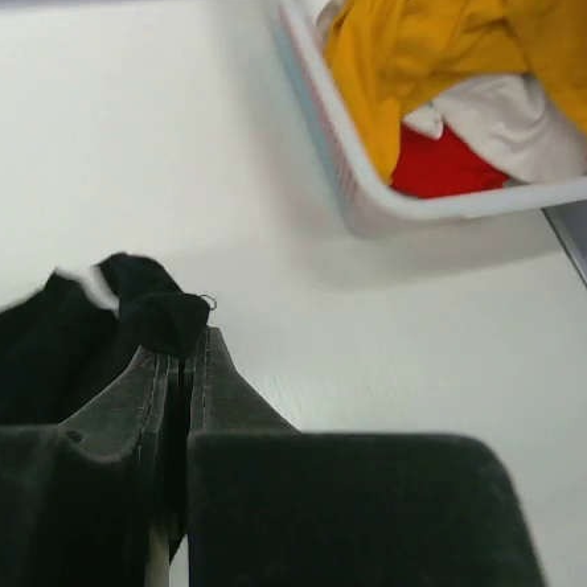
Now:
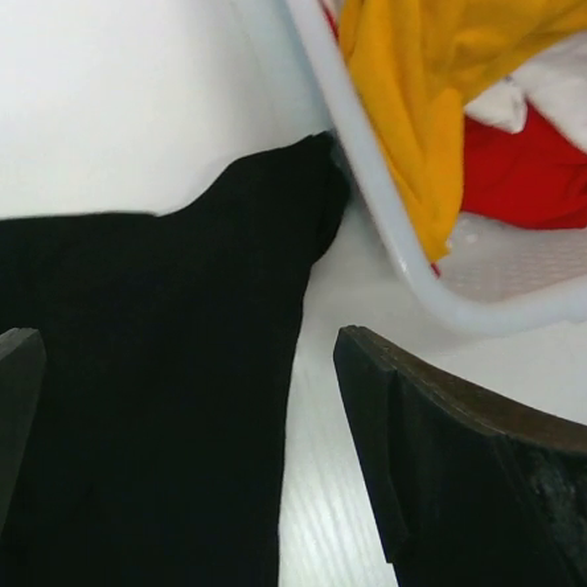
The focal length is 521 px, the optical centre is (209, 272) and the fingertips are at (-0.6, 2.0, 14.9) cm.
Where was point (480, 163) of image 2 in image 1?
[413, 161]
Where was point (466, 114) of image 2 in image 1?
[403, 122]
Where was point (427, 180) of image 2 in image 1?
[377, 139]
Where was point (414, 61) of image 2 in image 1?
[368, 69]
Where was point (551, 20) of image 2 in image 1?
[451, 62]
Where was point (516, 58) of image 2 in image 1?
[434, 90]
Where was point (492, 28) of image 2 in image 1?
[413, 58]
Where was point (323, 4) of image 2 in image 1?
[316, 40]
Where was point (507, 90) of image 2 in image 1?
[430, 112]
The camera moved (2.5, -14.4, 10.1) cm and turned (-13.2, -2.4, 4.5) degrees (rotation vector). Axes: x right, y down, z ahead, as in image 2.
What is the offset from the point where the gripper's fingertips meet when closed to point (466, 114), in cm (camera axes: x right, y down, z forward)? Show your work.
Match in image 1: (403, 122)
Lens distortion: small
Without the rotation = (403, 122) rotated by (13.2, 2.4, -4.5) degrees = (432, -42)
Parallax in y = -42 - 114 = -156 px
Pixels from centre = -42 - 272 = -314 px
Depth = (focal length * move down - pixels from centre * move ahead) / parallax = (521 * (-14.4) - (-314) * 10.1) / (-156) = (-7502.4 - (-3171.4)) / (-156) = -4331 / (-156) = 27.8 cm
Right of the camera = (x - centre x) * depth / focal length = (466 - 209) * 27.8 / 521 = 13.7 cm
Down from the camera = (y - centre y) * depth / focal length = (114 - 272) * 27.8 / 521 = -8.4 cm
Offset = (right, down, depth) - fingertips = (13.7, -8.4, 27.8) - (-0.6, 2.0, 14.9) = (14.3, -10.4, 12.9) cm
Is that point where the fingertips would close? no
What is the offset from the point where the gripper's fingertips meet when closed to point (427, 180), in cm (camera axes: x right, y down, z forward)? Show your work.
Match in image 1: (377, 139)
Lens distortion: small
Without the rotation = (377, 139) rotated by (13.2, 2.4, -4.5) degrees = (402, -18)
Parallax in y = -18 - 180 = -198 px
Pixels from centre = -18 - 272 = -290 px
Depth = (focal length * move down - pixels from centre * move ahead) / parallax = (521 * (-14.4) - (-290) * 10.1) / (-198) = (-7502.4 - (-2929)) / (-198) = -4573.4 / (-198) = 23.1 cm
Right of the camera = (x - centre x) * depth / focal length = (427 - 209) * 23.1 / 521 = 9.7 cm
Down from the camera = (y - centre y) * depth / focal length = (180 - 272) * 23.1 / 521 = -4.1 cm
Offset = (right, down, depth) - fingertips = (9.7, -4.1, 23.1) - (-0.6, 2.0, 14.9) = (10.3, -6.1, 8.2) cm
Is that point where the fingertips would close? no
